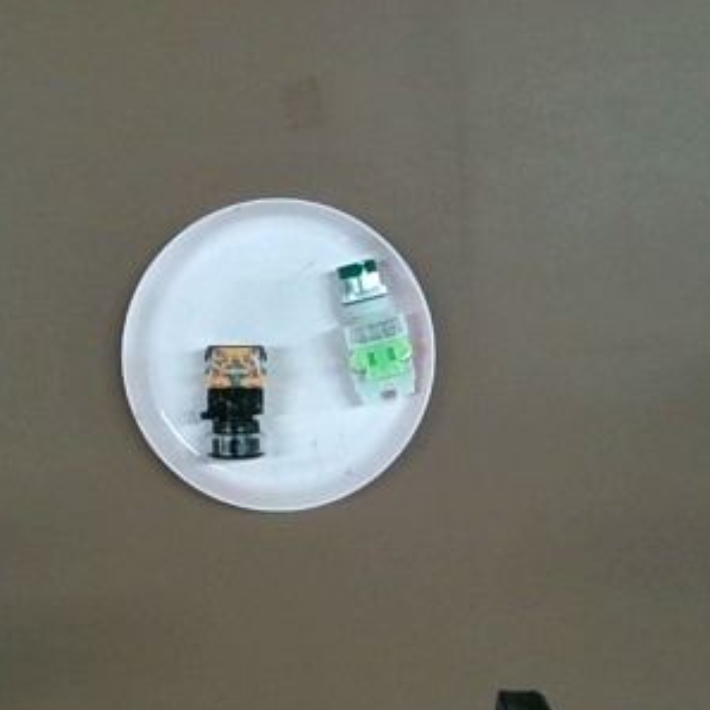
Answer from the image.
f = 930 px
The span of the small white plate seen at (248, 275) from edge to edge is 183mm.
